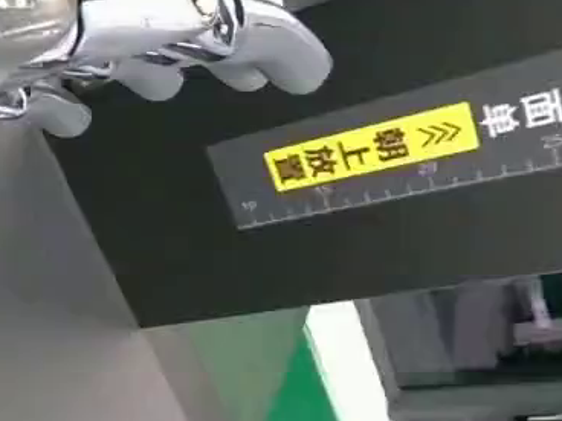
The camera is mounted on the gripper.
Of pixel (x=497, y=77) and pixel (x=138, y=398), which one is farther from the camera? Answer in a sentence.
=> Pixel (x=138, y=398) is more distant.
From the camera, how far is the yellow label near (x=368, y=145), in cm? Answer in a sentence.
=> The yellow label near (x=368, y=145) sits about 29.3 centimeters away.
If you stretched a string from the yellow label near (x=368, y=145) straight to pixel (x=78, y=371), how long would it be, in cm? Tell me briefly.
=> Approximately 18.0 centimeters.
